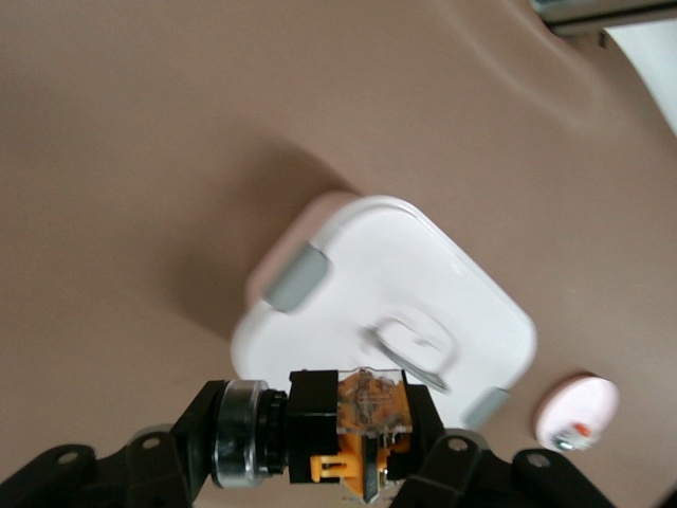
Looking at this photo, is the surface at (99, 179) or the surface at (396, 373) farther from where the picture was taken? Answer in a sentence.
Of the surface at (99, 179) and the surface at (396, 373), the one farther from the camera is the surface at (99, 179).
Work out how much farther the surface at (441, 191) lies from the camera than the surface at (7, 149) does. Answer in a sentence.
The front-to-back separation from the surface at (7, 149) back to the surface at (441, 191) is 0.160 m.
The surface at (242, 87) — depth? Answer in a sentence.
Measured from the camera, the surface at (242, 87) is 0.433 m away.
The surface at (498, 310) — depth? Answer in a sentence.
The depth of the surface at (498, 310) is 0.455 m.
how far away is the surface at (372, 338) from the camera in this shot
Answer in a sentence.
The surface at (372, 338) sits 0.415 m from the camera.
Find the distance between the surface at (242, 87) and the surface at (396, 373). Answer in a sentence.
Measured in 3D, the distance from the surface at (242, 87) to the surface at (396, 373) is 0.384 m.
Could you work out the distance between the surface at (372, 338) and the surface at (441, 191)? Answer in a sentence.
The segment joining the surface at (372, 338) and the surface at (441, 191) has a length of 0.243 m.
